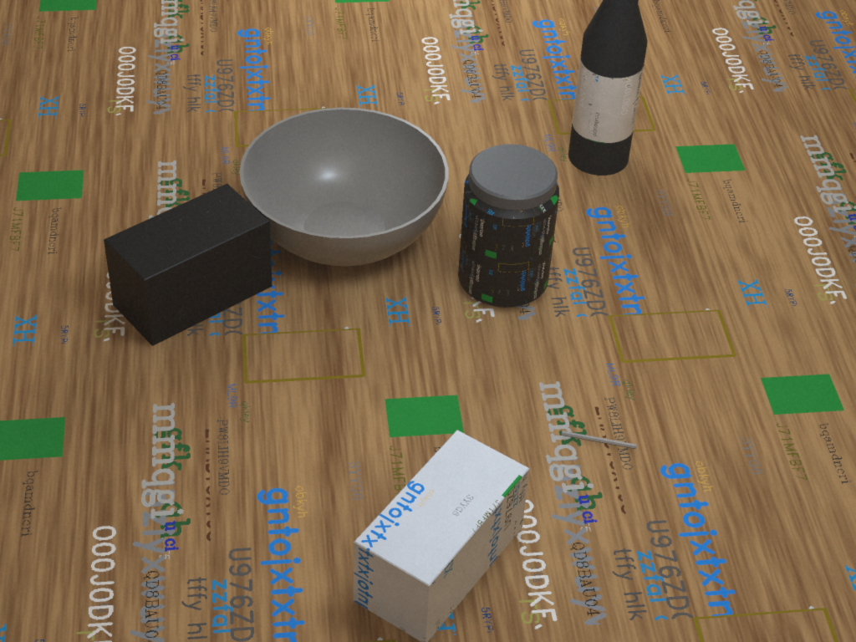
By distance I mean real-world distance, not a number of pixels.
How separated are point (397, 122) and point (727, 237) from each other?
328 millimetres

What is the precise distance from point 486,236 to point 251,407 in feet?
0.804

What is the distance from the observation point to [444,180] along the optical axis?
1.386 m

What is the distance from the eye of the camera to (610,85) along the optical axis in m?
1.436

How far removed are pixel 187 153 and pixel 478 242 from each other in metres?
0.349

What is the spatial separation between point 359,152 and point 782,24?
547mm

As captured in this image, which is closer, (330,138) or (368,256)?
(368,256)

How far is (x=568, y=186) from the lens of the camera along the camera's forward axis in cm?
149.5

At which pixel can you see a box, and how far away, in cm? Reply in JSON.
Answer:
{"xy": [439, 536], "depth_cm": 109.4}

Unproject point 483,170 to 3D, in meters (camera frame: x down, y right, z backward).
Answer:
(-0.127, 0.047, -1.304)

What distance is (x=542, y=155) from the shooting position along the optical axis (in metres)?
1.322

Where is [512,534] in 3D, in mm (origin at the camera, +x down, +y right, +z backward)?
(163, 65, -1179)

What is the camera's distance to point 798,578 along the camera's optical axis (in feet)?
3.833

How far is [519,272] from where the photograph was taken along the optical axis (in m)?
1.334

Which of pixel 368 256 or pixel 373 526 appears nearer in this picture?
pixel 373 526

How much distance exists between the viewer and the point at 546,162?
1.315m

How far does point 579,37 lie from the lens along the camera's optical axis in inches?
66.22

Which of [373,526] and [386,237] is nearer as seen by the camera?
[373,526]
